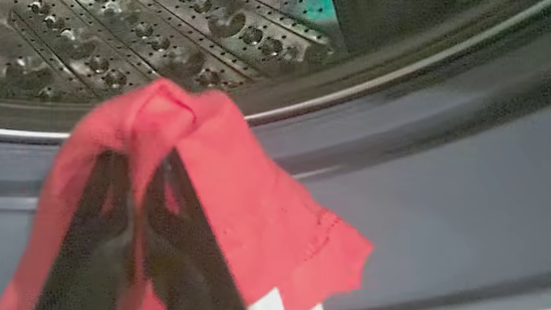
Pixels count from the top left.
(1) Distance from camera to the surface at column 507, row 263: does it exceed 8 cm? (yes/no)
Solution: Yes.
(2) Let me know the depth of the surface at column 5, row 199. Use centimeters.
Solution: Somewhere near 18.5 cm.
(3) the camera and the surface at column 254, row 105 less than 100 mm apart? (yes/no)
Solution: No.
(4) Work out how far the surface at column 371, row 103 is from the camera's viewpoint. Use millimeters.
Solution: 210 mm, roughly.
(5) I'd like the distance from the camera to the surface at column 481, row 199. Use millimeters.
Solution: The depth is 178 mm.
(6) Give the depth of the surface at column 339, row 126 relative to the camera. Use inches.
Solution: I'd estimate 8.3 in.
